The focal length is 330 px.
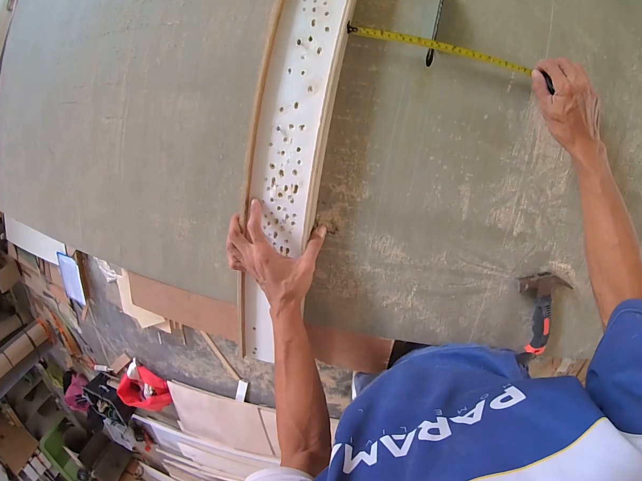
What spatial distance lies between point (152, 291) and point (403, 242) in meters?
0.520

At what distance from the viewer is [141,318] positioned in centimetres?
165.0

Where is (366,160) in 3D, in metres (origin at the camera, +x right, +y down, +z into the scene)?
(0.063, -0.114, 0.459)

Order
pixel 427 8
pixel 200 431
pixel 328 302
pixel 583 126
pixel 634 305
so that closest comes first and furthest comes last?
pixel 634 305 < pixel 583 126 < pixel 427 8 < pixel 328 302 < pixel 200 431

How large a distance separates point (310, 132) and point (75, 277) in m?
2.019

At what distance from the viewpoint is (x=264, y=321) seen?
1.843ft

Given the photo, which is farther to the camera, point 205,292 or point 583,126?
point 205,292

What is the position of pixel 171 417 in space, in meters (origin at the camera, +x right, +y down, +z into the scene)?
(-1.107, 1.221, 1.902)

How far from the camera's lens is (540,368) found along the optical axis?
4.107ft

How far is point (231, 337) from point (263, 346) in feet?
0.282

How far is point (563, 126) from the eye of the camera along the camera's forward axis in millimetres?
309

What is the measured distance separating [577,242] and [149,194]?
2.496ft

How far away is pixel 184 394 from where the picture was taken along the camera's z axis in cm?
180.2

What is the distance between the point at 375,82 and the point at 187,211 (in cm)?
37.9

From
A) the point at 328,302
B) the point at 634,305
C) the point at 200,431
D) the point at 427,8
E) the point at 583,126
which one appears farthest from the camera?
the point at 200,431

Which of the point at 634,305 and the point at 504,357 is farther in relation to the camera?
the point at 504,357

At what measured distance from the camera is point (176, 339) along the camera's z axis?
66.83 inches

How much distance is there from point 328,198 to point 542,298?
1.258 ft

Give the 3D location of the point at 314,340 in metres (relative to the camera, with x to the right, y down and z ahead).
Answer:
(-0.017, 0.181, 0.580)

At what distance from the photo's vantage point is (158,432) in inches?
83.18

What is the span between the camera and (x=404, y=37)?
375 mm

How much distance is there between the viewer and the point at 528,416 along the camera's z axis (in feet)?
0.727

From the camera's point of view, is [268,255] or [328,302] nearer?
[268,255]
